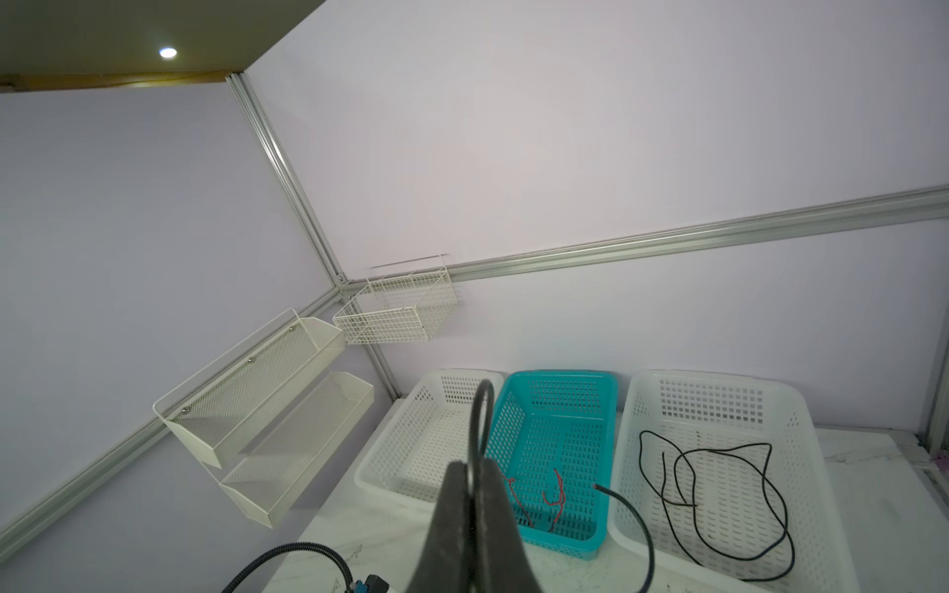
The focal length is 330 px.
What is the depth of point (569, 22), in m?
0.503
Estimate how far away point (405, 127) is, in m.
0.689
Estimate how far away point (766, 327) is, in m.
0.588
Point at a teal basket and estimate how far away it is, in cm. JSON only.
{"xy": [555, 410], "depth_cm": 82.1}
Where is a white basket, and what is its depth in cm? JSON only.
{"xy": [710, 410], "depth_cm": 66.0}
